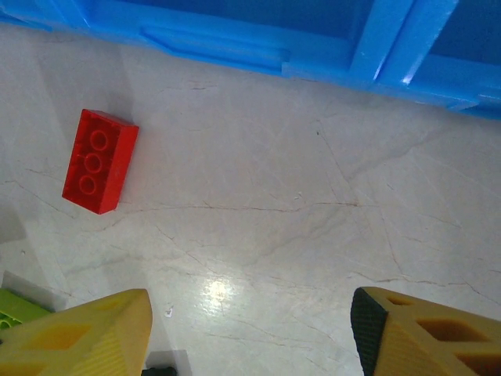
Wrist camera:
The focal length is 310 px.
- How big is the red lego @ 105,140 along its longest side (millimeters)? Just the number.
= 66
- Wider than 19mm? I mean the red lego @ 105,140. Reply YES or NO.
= YES
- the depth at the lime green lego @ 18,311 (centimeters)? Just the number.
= 24.8
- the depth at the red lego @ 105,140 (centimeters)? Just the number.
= 20.3
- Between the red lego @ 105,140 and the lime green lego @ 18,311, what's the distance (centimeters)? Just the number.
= 16.7
